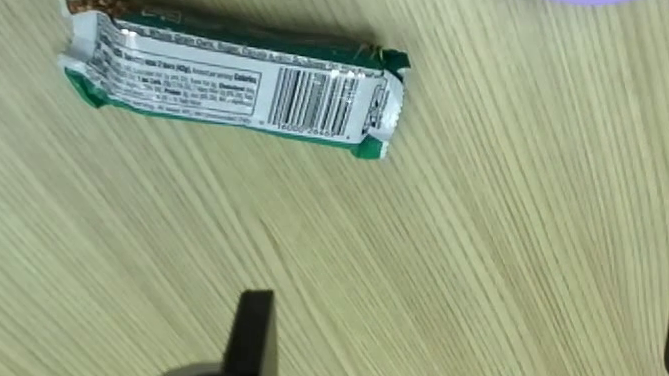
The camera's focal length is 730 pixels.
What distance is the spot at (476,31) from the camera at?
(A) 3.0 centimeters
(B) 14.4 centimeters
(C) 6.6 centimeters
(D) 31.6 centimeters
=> D
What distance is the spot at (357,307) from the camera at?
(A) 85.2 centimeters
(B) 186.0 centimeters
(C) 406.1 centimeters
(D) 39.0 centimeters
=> D
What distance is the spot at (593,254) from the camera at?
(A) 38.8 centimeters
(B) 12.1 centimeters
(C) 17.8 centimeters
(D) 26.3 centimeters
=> A
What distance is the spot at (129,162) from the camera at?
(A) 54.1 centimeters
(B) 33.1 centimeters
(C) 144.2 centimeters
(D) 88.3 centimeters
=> B
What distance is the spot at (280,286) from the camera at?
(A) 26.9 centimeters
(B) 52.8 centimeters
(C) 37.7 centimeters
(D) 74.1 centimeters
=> C
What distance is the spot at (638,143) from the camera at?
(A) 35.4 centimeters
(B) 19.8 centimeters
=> A
